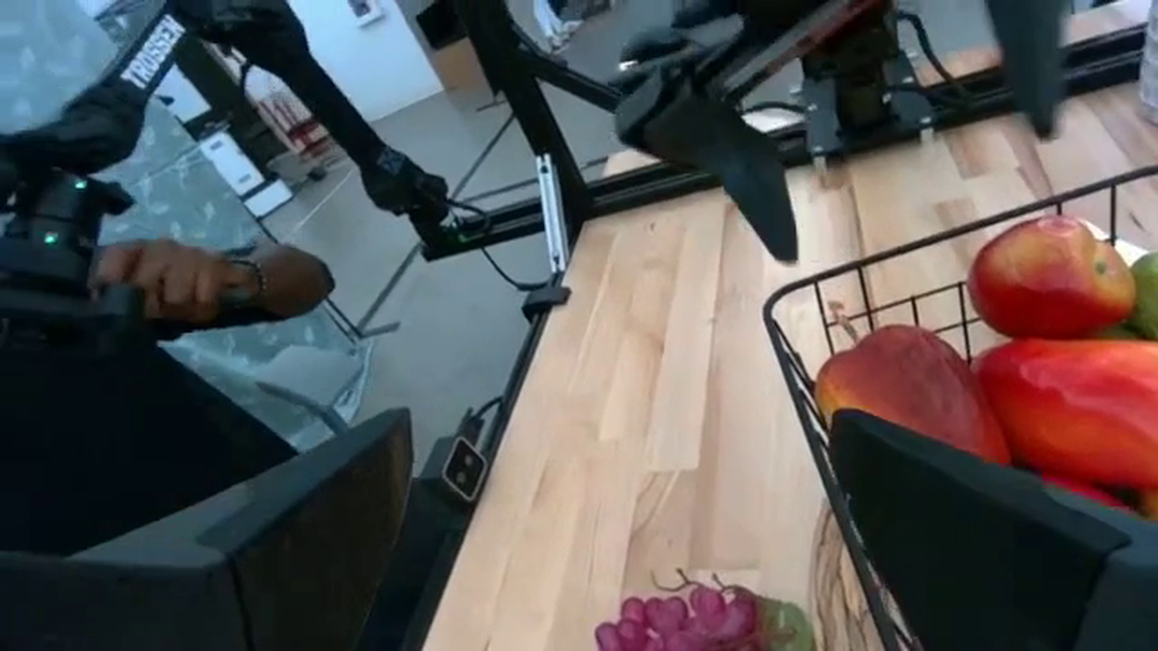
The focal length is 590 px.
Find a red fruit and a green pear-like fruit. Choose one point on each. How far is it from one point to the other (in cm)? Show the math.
Red fruit: at (1052, 279), depth ≈ 27.2 cm
Green pear-like fruit: at (1148, 273), depth ≈ 28.0 cm
Offset across the image ≈ 5.3 cm
Depth offset = 28.0 - 27.2 = 0.8 cm
Straight-line distance = √(offset across the image² + depth offset²) = √(5.3² + 0.8²) = 5.4 cm
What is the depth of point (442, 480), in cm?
47.7
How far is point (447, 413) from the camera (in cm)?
200.4
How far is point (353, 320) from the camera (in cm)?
285.7
